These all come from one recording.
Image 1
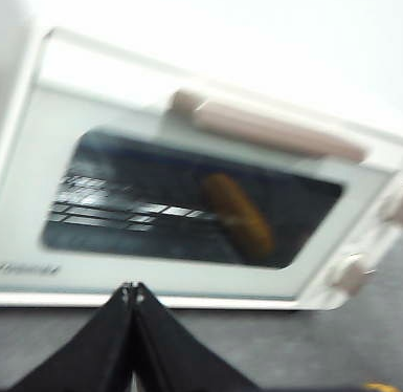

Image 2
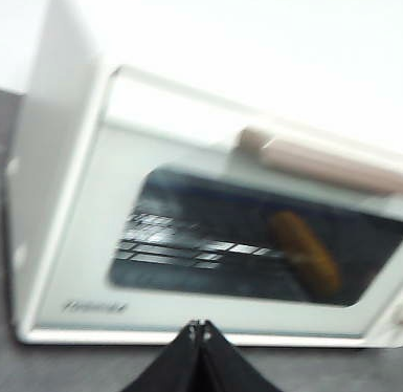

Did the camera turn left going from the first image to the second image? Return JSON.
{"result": "yes"}
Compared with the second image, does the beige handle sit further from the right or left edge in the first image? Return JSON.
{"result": "right"}
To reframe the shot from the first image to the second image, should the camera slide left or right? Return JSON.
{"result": "left"}
